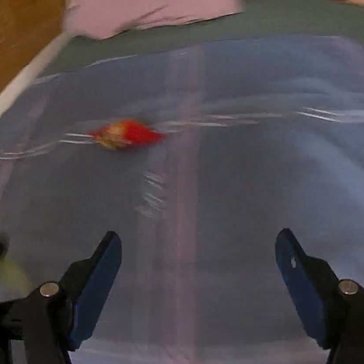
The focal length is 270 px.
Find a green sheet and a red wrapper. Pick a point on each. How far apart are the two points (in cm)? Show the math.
Green sheet: pixel (336, 17), depth ≈ 58.3 cm
Red wrapper: pixel (126, 136), depth ≈ 36.6 cm
Difference across the image ≈ 59.4 cm
Depth difference = 58.3 − 36.6 = 21.7 cm
Total distance = √(difference across the image² + depth difference²) = √(59.4² + 21.7²) = 63.2 cm
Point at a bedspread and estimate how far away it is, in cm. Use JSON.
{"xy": [292, 166], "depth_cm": 31.0}
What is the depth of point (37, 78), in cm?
66.2
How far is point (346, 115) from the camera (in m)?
0.347
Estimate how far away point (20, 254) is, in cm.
29.4
